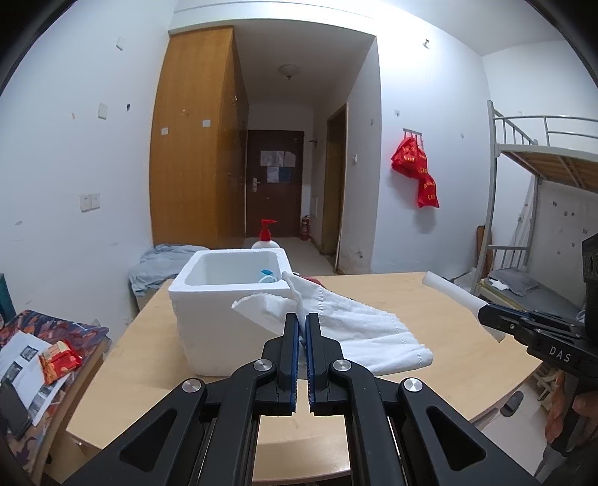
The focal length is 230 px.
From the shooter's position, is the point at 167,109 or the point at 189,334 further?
the point at 167,109

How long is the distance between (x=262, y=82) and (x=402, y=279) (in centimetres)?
329.8

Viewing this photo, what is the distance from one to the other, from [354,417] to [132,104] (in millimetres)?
1863

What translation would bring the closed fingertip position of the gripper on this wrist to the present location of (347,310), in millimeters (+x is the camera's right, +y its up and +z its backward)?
(30, 3, -9)

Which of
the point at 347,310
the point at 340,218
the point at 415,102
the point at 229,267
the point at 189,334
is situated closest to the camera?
the point at 347,310

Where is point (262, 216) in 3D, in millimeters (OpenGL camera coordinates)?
(-715, 819, -4235)

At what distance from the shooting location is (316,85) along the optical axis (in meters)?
2.643

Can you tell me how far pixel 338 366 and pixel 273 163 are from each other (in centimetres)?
431.2

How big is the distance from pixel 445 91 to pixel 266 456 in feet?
8.871

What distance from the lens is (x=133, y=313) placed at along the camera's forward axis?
4.190ft

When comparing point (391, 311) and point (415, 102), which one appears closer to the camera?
point (391, 311)

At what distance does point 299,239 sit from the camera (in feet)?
13.946

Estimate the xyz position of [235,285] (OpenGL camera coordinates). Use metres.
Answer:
(-0.085, -0.032, -0.291)

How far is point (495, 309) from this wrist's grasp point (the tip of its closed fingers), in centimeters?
17.6

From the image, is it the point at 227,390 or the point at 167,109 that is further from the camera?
the point at 167,109

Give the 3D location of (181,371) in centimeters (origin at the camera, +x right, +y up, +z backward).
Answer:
(-20.2, -18.9, -32.1)

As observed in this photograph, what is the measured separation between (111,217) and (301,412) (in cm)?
145.6

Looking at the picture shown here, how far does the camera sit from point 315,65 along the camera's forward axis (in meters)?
2.022

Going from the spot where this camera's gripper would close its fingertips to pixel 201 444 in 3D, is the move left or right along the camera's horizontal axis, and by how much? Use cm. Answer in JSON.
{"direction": "left", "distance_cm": 3.2}

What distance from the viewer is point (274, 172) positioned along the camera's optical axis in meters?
4.012

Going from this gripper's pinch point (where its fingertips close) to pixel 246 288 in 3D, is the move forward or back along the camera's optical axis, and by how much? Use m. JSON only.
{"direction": "forward", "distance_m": 0.155}

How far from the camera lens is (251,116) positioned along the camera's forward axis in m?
3.594

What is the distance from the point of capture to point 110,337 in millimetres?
962

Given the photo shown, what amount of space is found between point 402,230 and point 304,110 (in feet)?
10.666

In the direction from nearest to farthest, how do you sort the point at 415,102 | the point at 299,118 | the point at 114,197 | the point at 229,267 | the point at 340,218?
the point at 229,267 < the point at 114,197 < the point at 415,102 < the point at 340,218 < the point at 299,118

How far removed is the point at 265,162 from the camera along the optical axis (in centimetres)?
392.4

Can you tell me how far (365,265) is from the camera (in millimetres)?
2017
